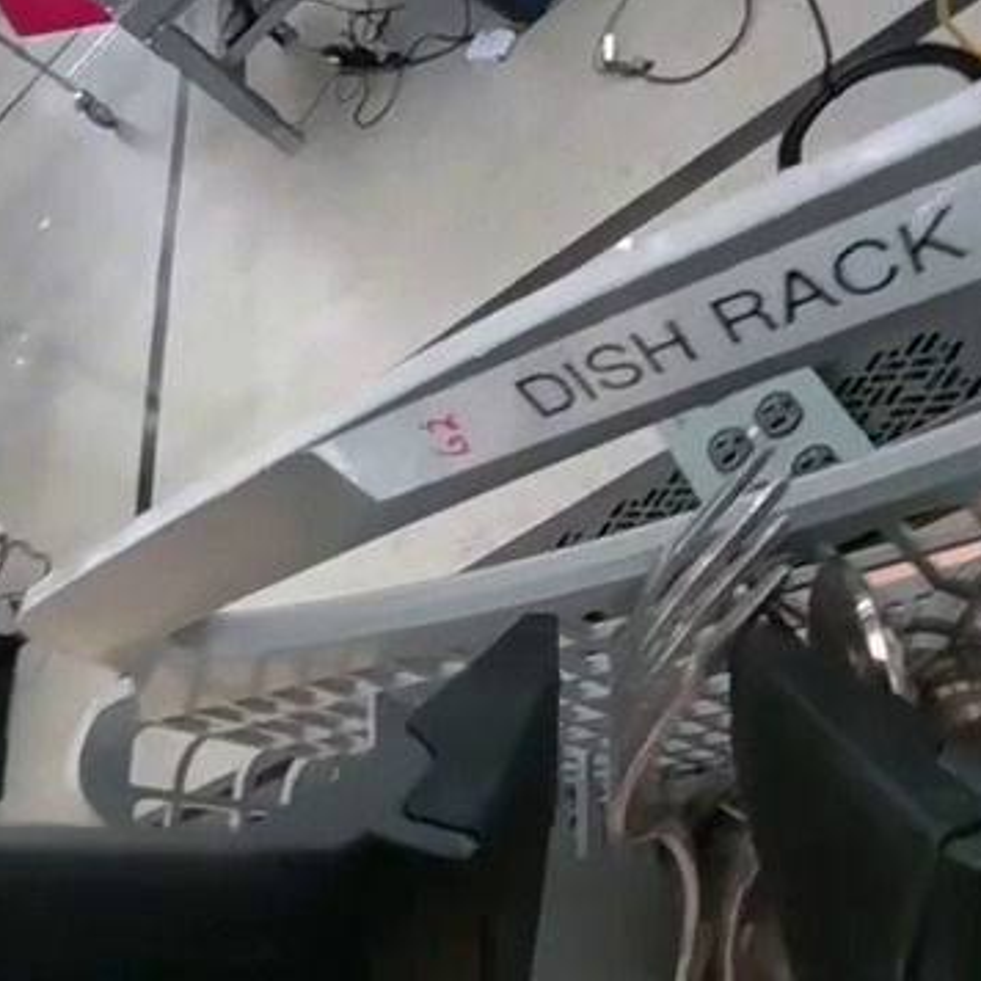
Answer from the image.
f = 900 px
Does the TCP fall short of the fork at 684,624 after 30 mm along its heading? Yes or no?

no

